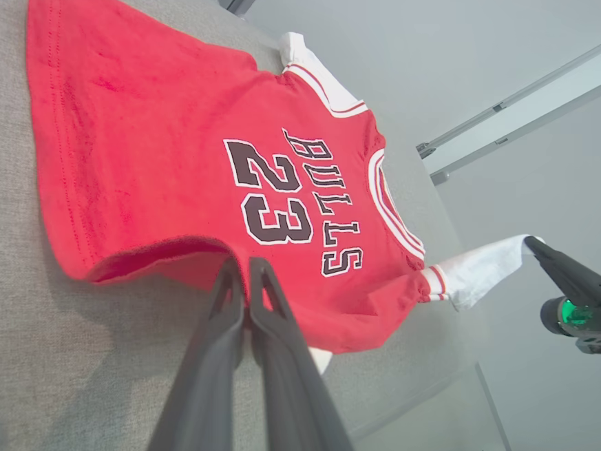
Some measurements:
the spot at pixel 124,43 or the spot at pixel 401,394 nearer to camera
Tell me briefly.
Going with the spot at pixel 124,43.

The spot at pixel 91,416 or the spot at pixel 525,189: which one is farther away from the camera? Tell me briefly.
The spot at pixel 525,189 is farther.

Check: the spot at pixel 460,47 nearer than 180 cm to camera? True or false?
True.

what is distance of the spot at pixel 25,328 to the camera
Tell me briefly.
It's 13.4 cm away.

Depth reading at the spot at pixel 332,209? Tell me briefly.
Approximately 34.2 cm.

